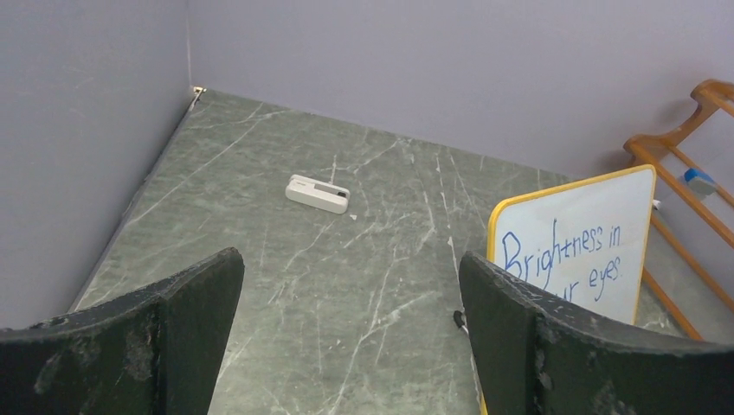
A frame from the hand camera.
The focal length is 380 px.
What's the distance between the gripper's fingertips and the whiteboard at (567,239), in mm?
Roughly 392 millimeters.

